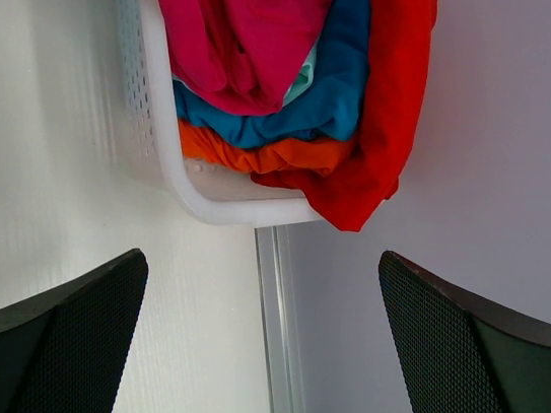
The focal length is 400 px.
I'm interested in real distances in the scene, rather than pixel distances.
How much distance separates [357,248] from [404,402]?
0.536 ft

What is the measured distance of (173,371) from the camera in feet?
1.021

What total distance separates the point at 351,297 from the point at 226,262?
0.158 meters

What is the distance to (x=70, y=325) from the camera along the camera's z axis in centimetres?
9.2

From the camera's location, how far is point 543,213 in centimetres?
31.9

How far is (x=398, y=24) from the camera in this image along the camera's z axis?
26.1cm

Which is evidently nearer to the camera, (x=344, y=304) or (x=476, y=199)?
(x=476, y=199)

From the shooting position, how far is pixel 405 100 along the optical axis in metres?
0.266

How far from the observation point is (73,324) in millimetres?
93

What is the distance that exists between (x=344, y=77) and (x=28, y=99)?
21.3cm

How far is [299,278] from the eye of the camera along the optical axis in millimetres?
478

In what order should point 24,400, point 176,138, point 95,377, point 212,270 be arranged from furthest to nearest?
point 212,270 > point 176,138 > point 95,377 > point 24,400

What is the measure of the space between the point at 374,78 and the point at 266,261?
21.7 cm

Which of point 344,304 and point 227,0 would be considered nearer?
point 227,0

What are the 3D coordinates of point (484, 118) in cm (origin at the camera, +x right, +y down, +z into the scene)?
(18.0, -7.6, 34.4)

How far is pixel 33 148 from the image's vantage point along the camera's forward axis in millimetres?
253

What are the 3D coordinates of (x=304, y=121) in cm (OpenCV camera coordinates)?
(2.2, -6.3, 29.7)

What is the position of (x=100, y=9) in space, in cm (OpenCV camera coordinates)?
(-13.1, -14.8, 29.4)

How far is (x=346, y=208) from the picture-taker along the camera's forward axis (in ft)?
0.915

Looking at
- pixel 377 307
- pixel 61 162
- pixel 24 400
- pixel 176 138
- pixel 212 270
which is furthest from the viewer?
pixel 377 307

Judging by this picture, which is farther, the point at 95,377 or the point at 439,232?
the point at 439,232

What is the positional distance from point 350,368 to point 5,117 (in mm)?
401

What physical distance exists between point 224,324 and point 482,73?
0.314 metres
